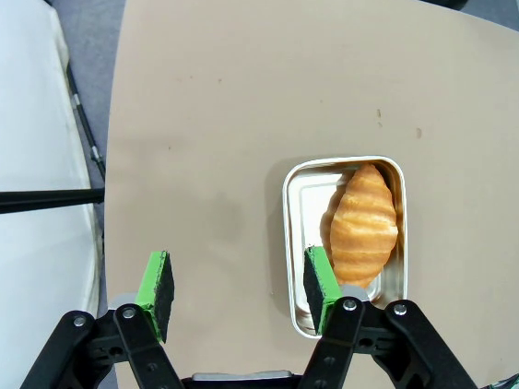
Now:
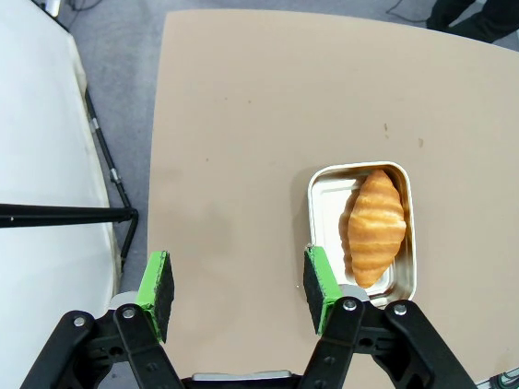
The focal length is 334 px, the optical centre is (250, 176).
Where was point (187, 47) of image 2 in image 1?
[153, 20]
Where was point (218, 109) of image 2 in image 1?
[184, 90]
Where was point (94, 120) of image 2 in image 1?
[75, 96]
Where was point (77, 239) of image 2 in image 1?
[56, 221]
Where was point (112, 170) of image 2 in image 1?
[93, 147]
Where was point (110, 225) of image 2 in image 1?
[90, 206]
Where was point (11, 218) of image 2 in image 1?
out of view
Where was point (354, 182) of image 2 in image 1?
[340, 176]
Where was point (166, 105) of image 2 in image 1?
[127, 86]
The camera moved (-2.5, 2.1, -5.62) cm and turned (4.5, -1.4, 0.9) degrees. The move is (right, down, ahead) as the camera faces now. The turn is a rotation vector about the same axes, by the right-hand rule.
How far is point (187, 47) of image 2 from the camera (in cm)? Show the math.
Same point in image 1: (153, 20)
Lens distortion: too large to triangulate
Depth by eye ≈ 44.7 cm
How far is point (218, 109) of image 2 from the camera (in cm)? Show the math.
Same point in image 1: (184, 90)
Lens distortion: small
Without the rotation = (184, 90) rotated by (-4.5, 1.4, -0.9) degrees = (192, 119)
Parallax in x = 192 - 218 = -26 px
Pixels from centre = 192 - 250 = -58 px
Depth = (focal length * move right - pixels from centre * move ahead) / parallax = (334 * (-2.5) - (-58) * (-5.62)) / (-26) = (-835 - 325.96) / (-26) = -1160.96 / (-26) = 44.7 cm
